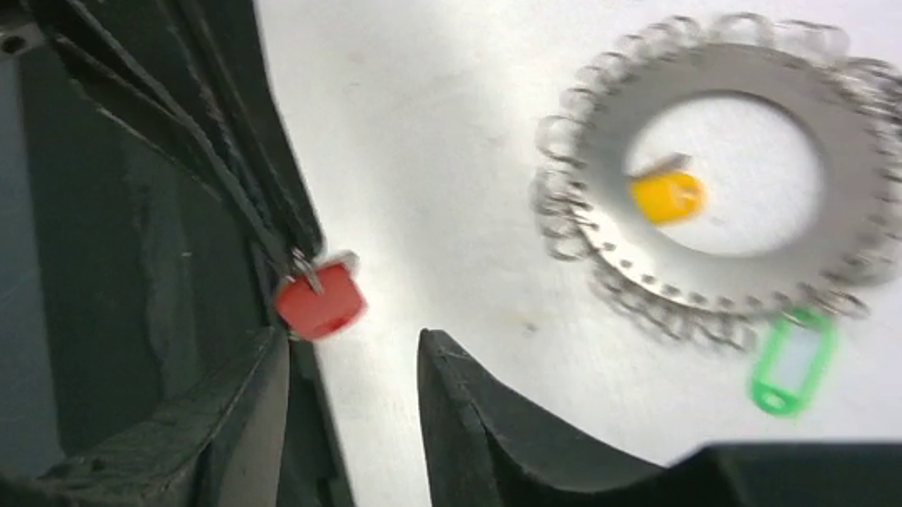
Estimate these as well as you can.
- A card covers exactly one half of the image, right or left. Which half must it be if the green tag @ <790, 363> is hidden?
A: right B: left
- A
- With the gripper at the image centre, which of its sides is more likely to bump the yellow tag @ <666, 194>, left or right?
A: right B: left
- A
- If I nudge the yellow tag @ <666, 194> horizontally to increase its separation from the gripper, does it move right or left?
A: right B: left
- A
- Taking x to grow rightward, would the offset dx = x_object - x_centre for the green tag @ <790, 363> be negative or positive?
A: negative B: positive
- B
